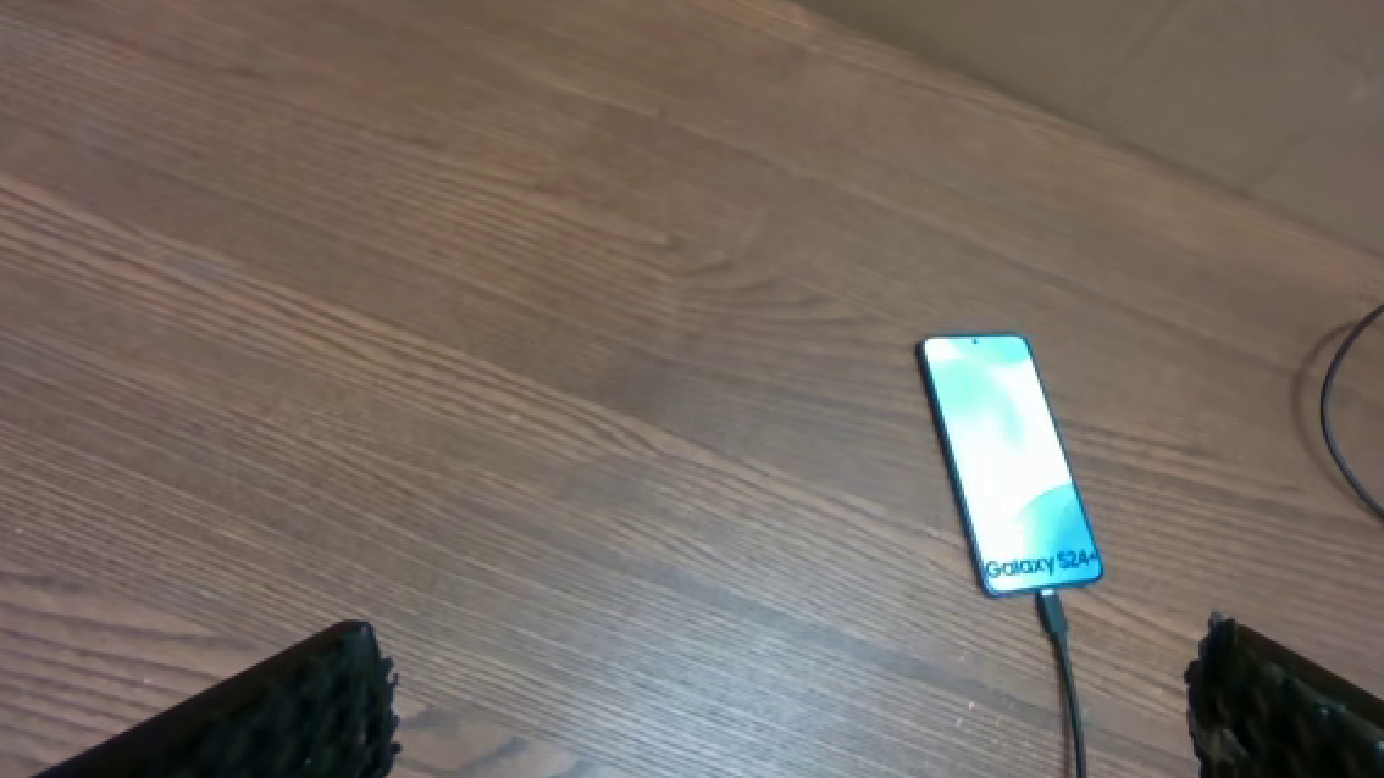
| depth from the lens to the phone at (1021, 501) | 0.448 m |
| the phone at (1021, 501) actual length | 0.157 m |
